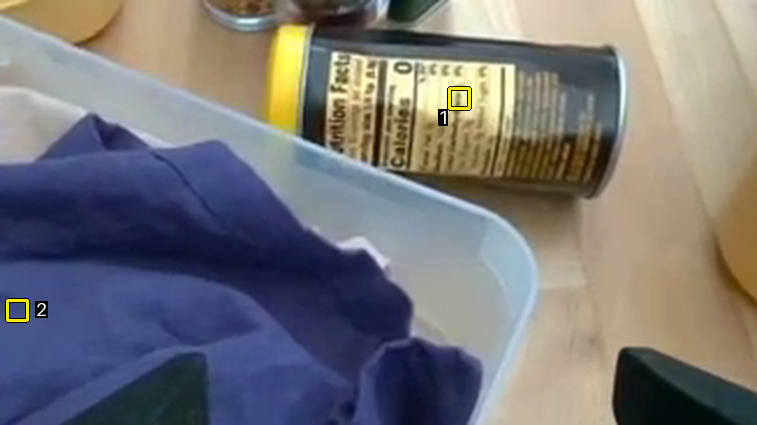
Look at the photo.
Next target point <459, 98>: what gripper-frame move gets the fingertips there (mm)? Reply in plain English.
The three-part move needed to put the fingertips on point <459, 98> is 27 mm to the right, 23 mm up and 135 mm forward.
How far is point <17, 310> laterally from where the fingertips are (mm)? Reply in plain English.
To be in line with point <17, 310>, the fingertips should slide 83 mm to the left.
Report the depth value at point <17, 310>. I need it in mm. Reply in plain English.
Point <17, 310> lies at roughly 171 mm from the camera.
